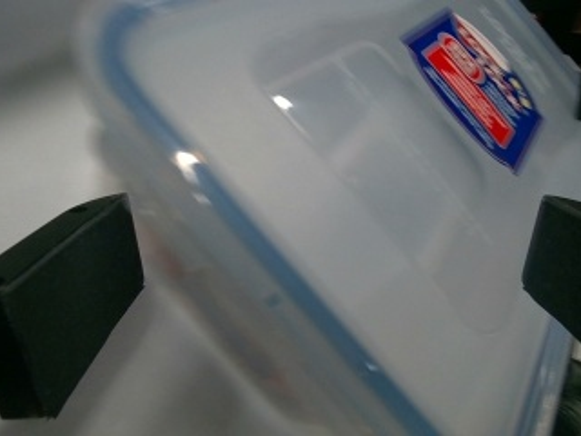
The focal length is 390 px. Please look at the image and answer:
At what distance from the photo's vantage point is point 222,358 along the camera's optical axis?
0.427 feet

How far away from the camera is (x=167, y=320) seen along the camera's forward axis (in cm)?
12.8

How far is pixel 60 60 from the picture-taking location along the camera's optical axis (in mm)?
140

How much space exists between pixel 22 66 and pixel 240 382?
0.13 m

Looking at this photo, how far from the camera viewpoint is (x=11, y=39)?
0.14m

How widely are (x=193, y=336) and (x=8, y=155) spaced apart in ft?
0.26

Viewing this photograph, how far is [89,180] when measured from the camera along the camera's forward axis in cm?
12.0

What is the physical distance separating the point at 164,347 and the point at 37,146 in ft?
0.25

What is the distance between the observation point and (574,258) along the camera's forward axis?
75 mm

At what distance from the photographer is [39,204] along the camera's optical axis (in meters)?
0.12

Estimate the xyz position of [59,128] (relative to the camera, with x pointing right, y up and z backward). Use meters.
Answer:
(-0.077, 0.030, -0.132)

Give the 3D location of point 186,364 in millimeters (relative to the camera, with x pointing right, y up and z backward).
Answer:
(-33, -46, -124)

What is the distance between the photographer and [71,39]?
138 mm

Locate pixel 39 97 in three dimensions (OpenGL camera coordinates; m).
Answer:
(-0.084, 0.040, -0.132)

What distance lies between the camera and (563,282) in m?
0.08
